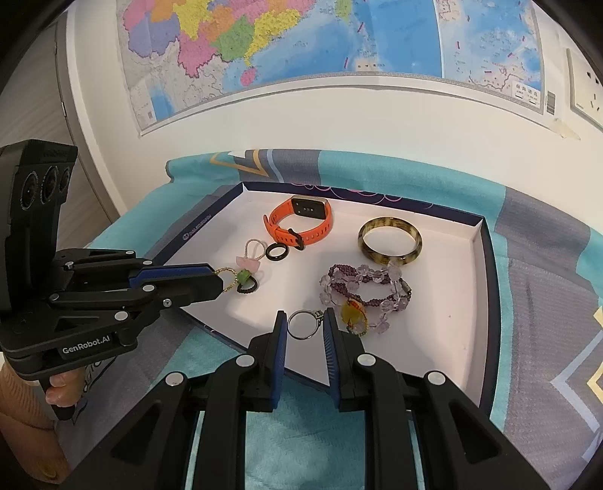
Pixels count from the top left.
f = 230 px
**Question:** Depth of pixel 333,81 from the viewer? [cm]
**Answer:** ~22.8 cm

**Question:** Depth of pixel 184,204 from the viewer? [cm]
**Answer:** ~35.1 cm

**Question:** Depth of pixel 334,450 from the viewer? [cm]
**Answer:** ~9.9 cm

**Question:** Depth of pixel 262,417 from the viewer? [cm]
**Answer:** ~12.0 cm

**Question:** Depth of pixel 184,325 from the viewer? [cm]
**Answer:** ~17.9 cm

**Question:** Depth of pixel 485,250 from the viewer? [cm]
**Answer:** ~15.6 cm

